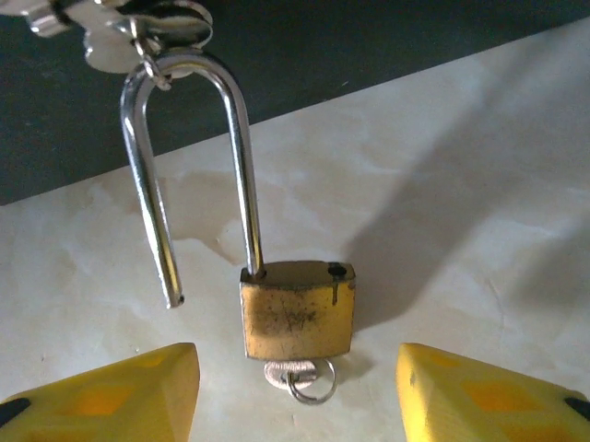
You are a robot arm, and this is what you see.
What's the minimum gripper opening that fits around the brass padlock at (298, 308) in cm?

2.9 centimetres.

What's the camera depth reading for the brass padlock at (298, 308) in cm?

8.9 centimetres.

